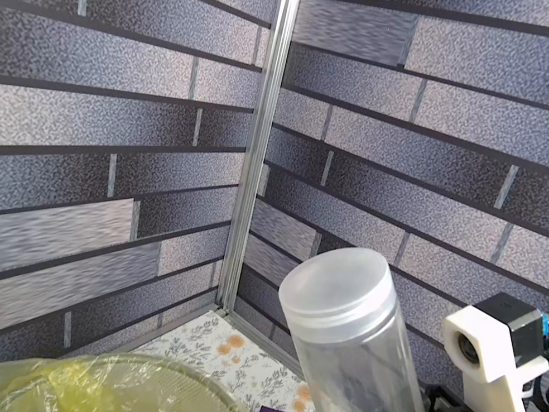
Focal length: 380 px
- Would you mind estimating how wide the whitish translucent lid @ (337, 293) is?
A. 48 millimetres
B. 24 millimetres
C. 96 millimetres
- A
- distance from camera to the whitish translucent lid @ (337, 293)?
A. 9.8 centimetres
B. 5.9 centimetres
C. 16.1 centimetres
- C
